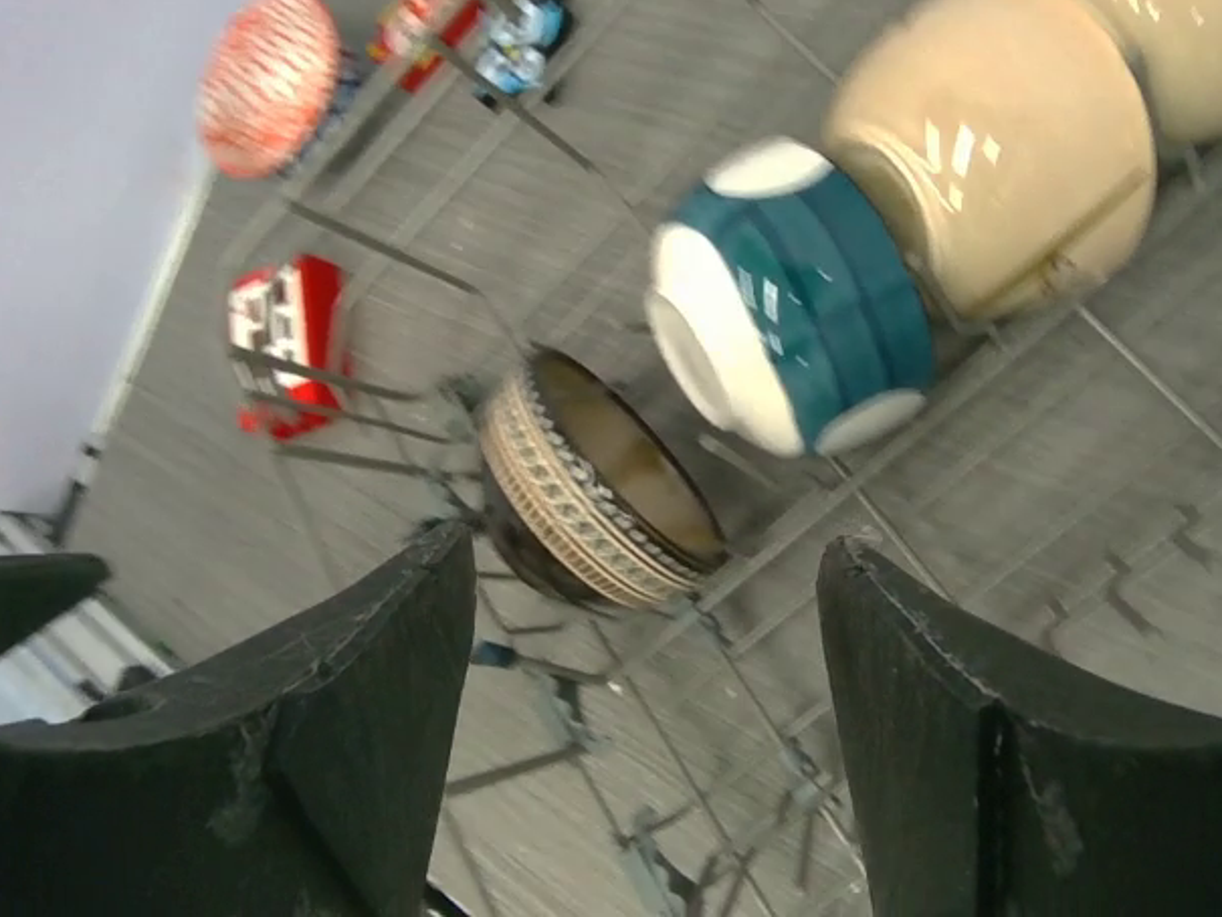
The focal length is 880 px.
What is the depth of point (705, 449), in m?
0.42
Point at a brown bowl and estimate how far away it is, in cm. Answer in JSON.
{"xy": [604, 501], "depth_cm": 29.1}
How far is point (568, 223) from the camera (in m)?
0.48
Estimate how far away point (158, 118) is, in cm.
65.8
